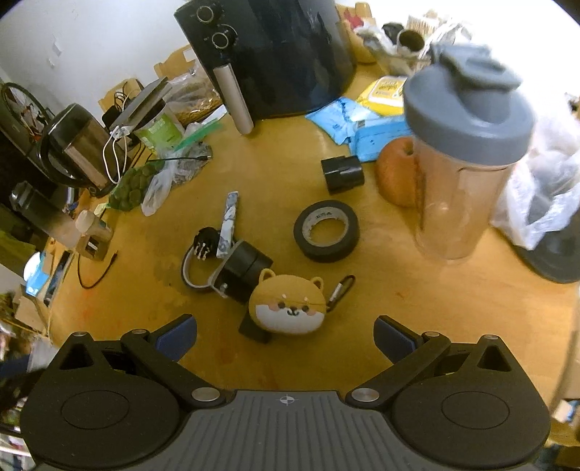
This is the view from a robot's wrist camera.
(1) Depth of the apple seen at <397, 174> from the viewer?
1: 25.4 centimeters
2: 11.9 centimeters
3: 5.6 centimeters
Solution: 1
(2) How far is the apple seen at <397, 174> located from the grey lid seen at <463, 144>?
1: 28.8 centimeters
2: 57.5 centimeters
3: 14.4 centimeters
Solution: 3
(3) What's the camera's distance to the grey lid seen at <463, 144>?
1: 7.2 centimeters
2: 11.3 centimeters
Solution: 2
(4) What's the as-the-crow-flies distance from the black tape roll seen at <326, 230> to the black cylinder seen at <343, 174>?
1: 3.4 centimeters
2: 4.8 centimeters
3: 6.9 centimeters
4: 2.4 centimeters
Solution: 3
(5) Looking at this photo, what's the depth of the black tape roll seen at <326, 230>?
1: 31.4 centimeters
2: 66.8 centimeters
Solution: 1
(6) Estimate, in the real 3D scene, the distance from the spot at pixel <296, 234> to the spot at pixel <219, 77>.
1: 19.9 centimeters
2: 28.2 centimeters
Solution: 2
